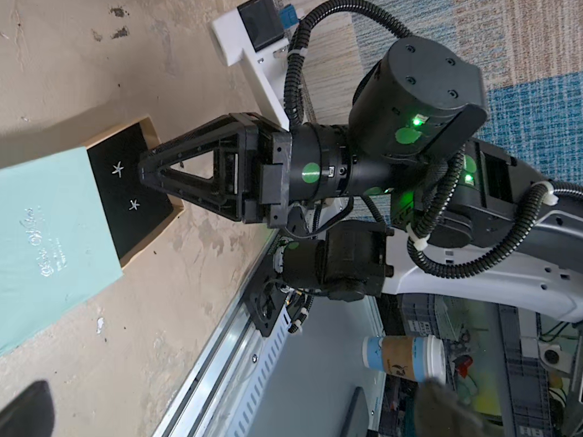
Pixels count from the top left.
**Question:** What is the Euclidean distance from the gripper fingertips to the mint-green sleeve at column 22, row 240?
(a) 98 mm
(b) 280 mm
(c) 166 mm
**Answer:** (c)

